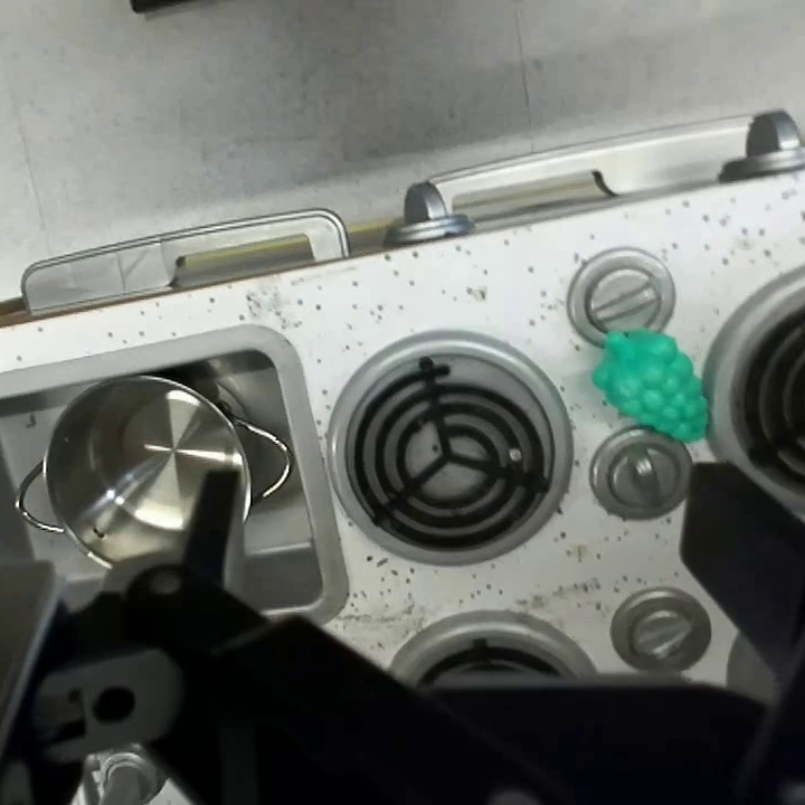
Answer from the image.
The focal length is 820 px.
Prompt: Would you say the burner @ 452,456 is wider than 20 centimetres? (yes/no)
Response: no

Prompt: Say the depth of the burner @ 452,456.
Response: Around 45.1 centimetres.

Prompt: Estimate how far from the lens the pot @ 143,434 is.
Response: Around 50.3 centimetres.

